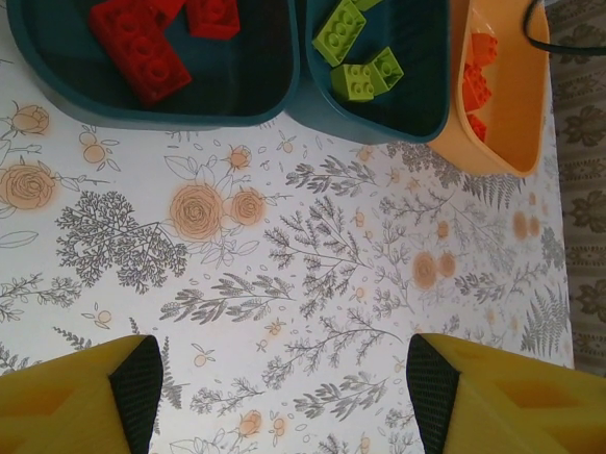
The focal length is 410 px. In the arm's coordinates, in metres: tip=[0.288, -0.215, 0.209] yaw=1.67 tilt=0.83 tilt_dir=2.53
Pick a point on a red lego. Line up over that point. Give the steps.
Red lego: pixel (123, 24)
Where the gripper would land: (102, 297)
Offset right in the picture ~ -0.001 m
Offset up in the picture ~ 0.167 m
Picture right, in the arm's axes = (cos(yaw), sin(yaw)) = (cos(1.67), sin(1.67)) = (-0.099, 0.995)
Picture up, in the arm's axes = (-sin(yaw), cos(yaw)) = (-0.995, -0.099)
Move = offset right * picture right + offset up * picture up = -0.001 * (-0.099, 0.995) + 0.167 * (-0.995, -0.099) = (-0.166, -0.018) m
New position = tip + move = (0.288, -0.215) + (-0.166, -0.018) = (0.122, -0.233) m
Length of the move = sqrt((-0.166)**2 + (-0.018)**2) = 0.167 m
Lined up already (within 0.02 m)? 0.167 >= 0.02, so no
